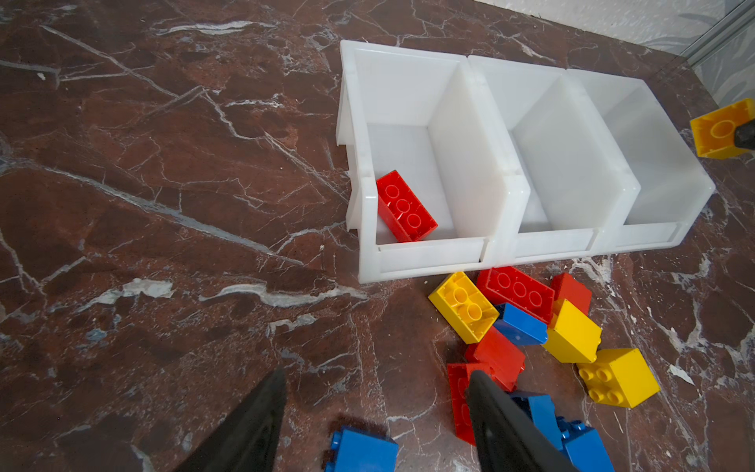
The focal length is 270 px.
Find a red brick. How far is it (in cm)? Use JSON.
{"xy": [406, 209], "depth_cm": 24.3}
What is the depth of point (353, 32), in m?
0.353
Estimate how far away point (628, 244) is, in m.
0.272
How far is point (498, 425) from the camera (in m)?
0.072
